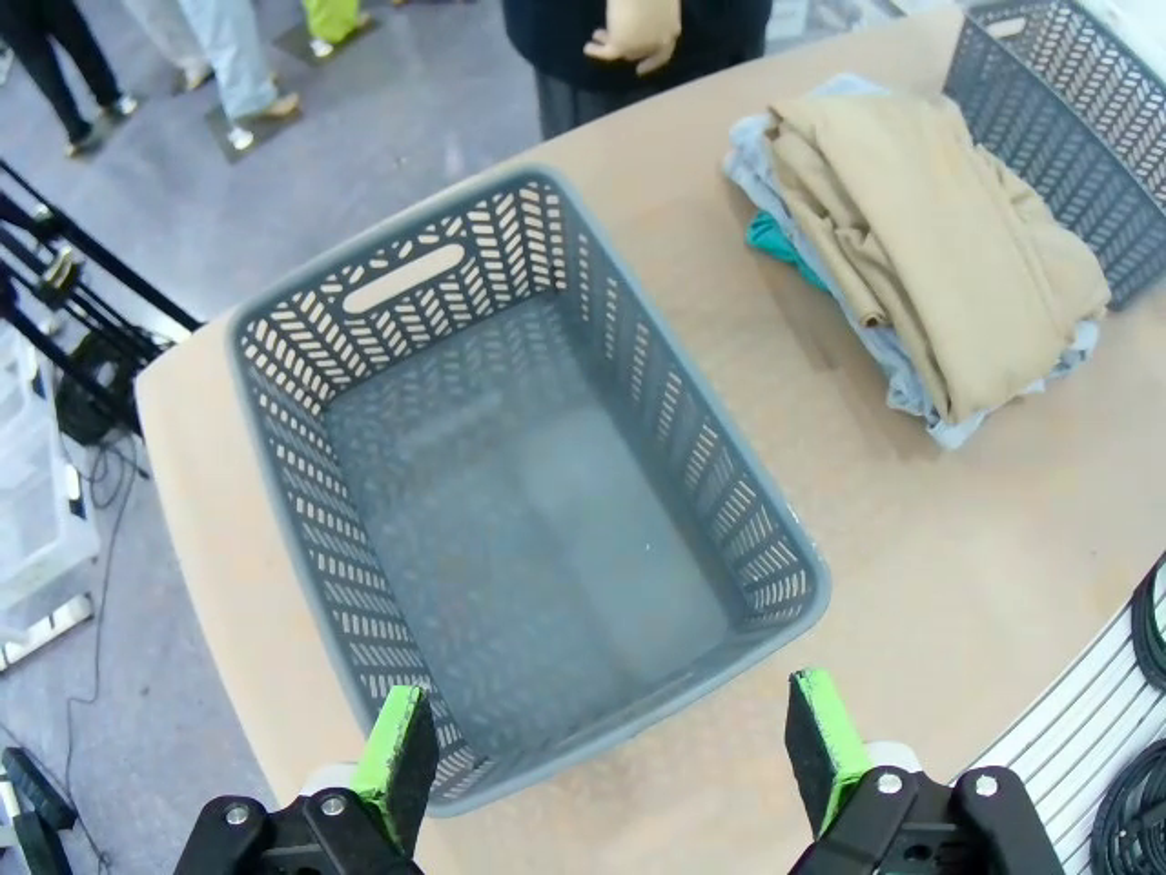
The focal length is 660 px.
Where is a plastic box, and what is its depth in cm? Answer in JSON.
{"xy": [536, 529], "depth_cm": 42.6}
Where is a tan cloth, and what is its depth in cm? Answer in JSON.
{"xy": [940, 250], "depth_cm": 36.2}
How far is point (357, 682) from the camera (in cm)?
28.4
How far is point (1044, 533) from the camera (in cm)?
40.2
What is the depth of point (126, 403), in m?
1.43
